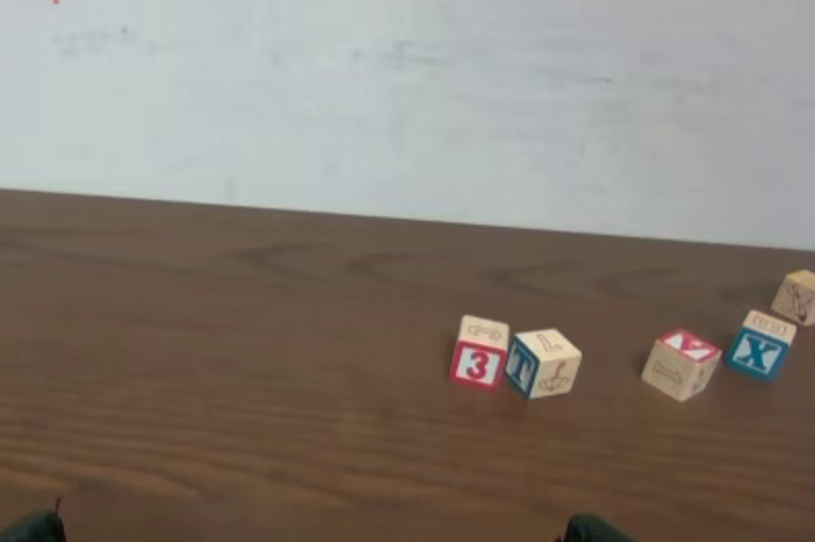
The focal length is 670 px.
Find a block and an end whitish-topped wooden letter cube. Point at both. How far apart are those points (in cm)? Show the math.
Block: pixel (545, 357), depth ≈ 38.7 cm
End whitish-topped wooden letter cube: pixel (481, 339), depth ≈ 39.5 cm
Offset in the image plane ≈ 3.6 cm
Depth offset = 39.5 - 38.7 = 0.8 cm
Straight-line distance = √(offset in the image plane² + depth offset²) = √(3.6² + 0.8²) = 3.7 cm
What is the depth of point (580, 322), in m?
0.480
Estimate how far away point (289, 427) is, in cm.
36.0
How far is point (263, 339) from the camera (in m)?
0.429
